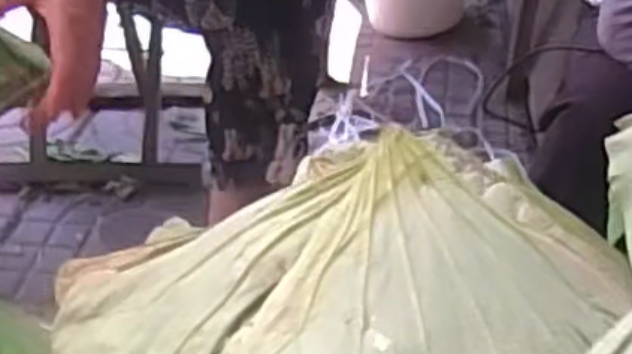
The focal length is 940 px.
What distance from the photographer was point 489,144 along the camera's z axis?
149.5cm

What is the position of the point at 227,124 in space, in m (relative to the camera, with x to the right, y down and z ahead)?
(-0.097, -0.059, 1.072)

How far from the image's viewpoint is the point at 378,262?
0.657 meters

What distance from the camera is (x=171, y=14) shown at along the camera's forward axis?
1140mm

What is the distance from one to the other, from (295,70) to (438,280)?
41.4 cm

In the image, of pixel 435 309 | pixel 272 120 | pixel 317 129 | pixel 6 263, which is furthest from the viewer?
pixel 317 129

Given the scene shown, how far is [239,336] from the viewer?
2.159ft

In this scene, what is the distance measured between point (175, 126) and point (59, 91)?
2.289ft

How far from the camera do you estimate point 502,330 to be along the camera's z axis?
623 mm

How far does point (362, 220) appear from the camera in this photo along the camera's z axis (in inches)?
26.74

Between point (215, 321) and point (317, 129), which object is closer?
point (215, 321)

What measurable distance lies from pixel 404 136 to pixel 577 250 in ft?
0.527

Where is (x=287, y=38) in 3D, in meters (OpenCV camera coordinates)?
(-0.028, -0.144, 0.982)

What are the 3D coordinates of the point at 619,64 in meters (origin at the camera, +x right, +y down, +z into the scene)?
(0.255, -0.095, 0.771)

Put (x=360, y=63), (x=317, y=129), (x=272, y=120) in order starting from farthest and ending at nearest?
(x=360, y=63), (x=317, y=129), (x=272, y=120)

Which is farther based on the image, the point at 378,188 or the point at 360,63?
the point at 360,63

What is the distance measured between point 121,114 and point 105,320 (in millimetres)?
876

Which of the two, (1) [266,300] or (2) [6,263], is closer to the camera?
(1) [266,300]

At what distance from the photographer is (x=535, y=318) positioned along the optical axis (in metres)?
0.631

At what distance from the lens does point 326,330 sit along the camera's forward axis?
0.632 m

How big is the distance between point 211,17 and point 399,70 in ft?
2.455

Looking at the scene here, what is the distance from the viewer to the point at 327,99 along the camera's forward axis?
5.221ft

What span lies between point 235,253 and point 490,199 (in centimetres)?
19.9
